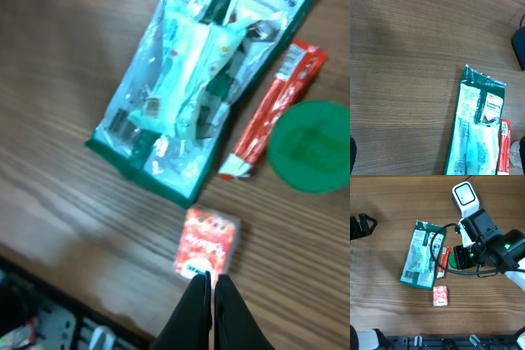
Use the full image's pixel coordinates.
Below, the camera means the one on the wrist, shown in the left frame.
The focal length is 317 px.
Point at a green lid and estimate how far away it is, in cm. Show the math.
Pixel: (315, 146)
Endpoints: (317, 99), (317, 193)
Apparent size = 193 − 99 = 94 px
True size ≈ 6.5 cm
Depth = focal length × true size / apparent size = 317 × 6.5 / 94 = 21.9 cm
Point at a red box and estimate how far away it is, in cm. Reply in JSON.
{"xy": [207, 242], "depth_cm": 31.7}
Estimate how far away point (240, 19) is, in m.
0.29
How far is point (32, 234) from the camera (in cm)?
42.6
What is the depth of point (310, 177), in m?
0.22
